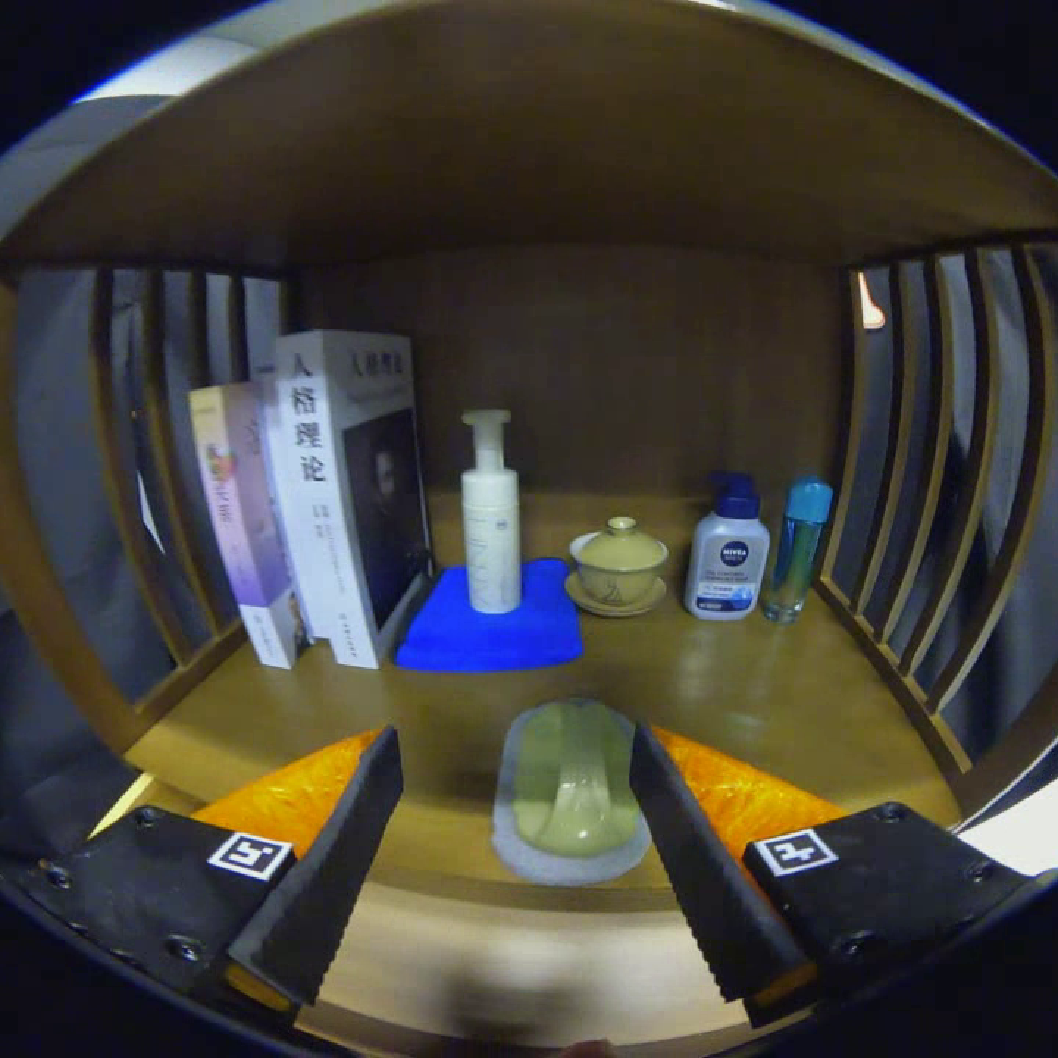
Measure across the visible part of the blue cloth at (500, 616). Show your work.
True size ≈ 12.8 cm
Edges: (410, 626), (575, 609)
Size in the image = √((575 - 410)² + (626 - 609)²) = 166 px
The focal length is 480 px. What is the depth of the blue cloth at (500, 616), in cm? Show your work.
Depth = focal length · true size / size in the image = 480 · 12.8 / 166 = 37.0 cm
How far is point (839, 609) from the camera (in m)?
0.369
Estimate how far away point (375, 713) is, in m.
0.290
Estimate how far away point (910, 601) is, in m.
0.275
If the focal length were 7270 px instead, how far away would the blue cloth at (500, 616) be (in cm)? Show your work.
Depth = focal length · true size / size in the image = 7270 · 12.8 / 166 = 560.6 cm
